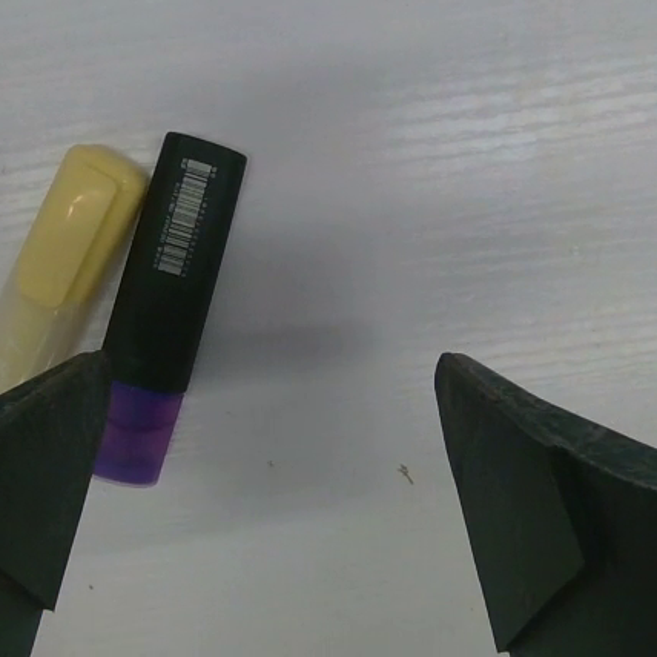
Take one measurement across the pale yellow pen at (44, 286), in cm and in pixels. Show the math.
Physical span ≈ 2.3 cm
Endpoints: (12, 271), (90, 307)
Span in the image = √((90 - 12)² + (307 - 271)²) = 86 px
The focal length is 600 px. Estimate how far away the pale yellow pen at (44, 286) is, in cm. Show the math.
Depth = focal length · physical span / span in the image = 600 · 2.3 / 86 = 16.0 cm
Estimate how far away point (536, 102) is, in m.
0.175
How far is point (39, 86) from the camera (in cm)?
16.7
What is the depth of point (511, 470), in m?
0.098
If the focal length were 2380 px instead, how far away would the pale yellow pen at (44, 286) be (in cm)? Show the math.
Depth = focal length · physical span / span in the image = 2380 · 2.3 / 86 = 63.7 cm
